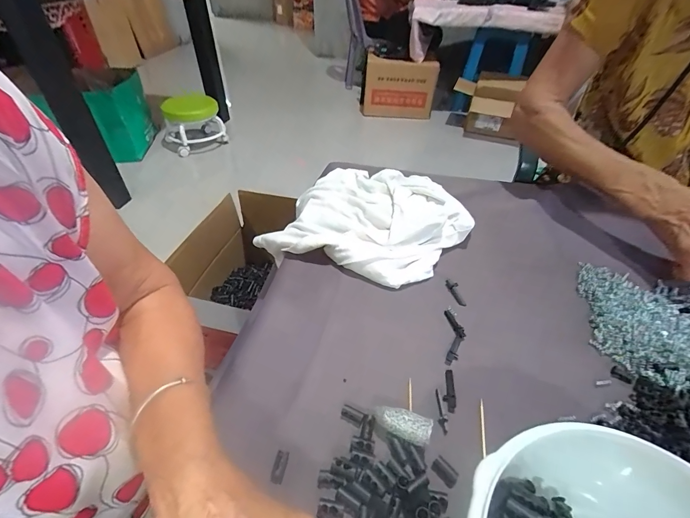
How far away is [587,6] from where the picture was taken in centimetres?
41.2

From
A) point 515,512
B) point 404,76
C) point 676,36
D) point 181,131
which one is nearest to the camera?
point 515,512

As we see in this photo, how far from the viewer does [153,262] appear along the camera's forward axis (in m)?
0.31

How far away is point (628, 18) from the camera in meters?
0.44

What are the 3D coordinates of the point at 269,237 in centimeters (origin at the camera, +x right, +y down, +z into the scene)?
(-9.8, -2.8, 44.6)

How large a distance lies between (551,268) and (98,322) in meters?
0.46

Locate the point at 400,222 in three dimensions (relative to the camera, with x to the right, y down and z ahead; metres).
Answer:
(0.068, -0.045, 0.422)

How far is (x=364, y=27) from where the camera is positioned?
2.01m

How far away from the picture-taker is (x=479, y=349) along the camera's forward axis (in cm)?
33.6

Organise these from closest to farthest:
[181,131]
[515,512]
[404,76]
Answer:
[515,512] < [181,131] < [404,76]

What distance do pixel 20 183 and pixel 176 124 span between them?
64.89 inches

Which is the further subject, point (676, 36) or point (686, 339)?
point (676, 36)

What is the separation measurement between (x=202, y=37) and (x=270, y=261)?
1266 millimetres

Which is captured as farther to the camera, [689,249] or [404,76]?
[404,76]

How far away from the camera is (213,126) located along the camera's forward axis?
179.7 centimetres

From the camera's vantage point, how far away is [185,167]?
1832mm

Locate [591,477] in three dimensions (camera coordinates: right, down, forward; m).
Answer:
(0.162, 0.143, 0.225)

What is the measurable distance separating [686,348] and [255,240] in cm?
47.4

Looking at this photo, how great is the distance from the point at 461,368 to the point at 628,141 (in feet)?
1.36

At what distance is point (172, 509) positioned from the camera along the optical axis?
0.18m

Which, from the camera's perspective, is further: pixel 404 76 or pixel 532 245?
pixel 404 76

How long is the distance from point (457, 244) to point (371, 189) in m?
0.14

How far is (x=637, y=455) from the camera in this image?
203 mm
